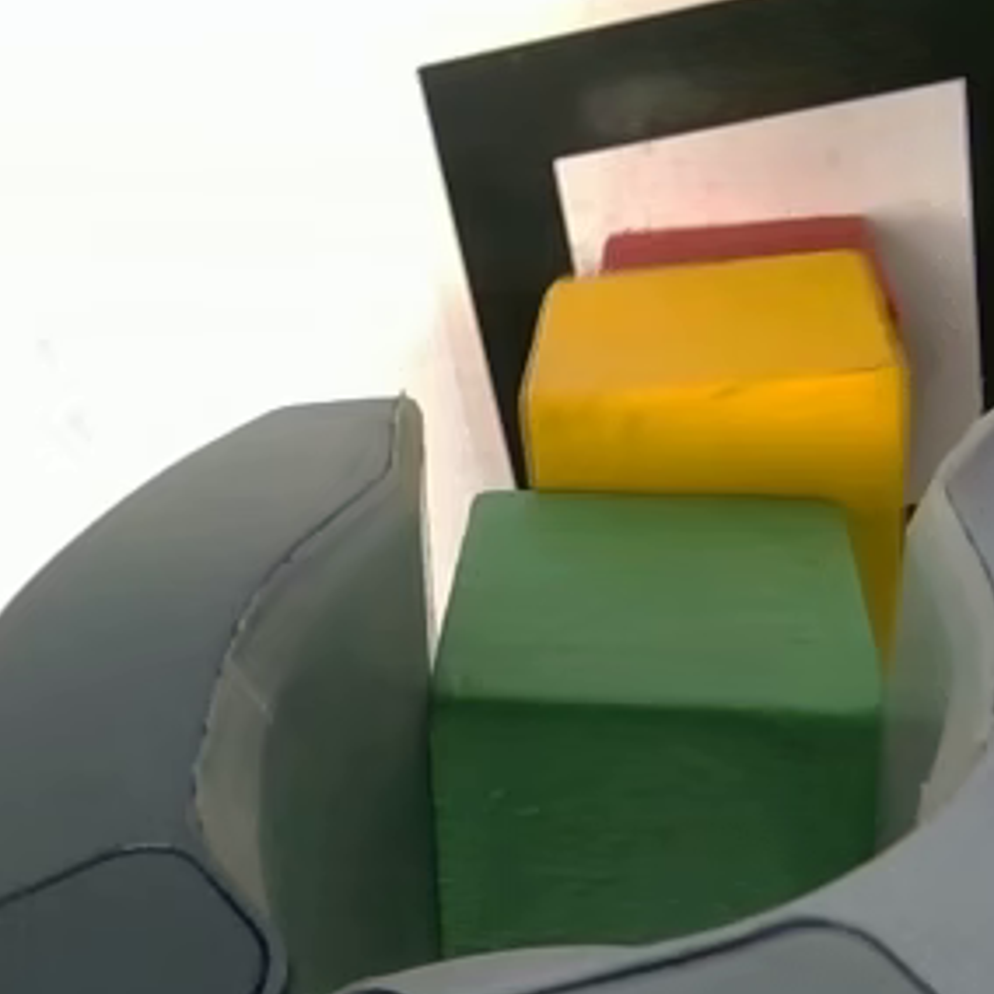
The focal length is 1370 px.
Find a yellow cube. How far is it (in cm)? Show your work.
Location: (733, 376)
Edge pixels: (526, 453), (904, 453)
Apparent span = 904 - 526 = 378 px
Actual span ~ 4.1 cm
Distance = focal length * actual span / apparent span = 1370 * 4.1 / 378 = 14.9 cm
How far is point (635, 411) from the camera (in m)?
0.151
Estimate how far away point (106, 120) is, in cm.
22.4
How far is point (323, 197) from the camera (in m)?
0.224
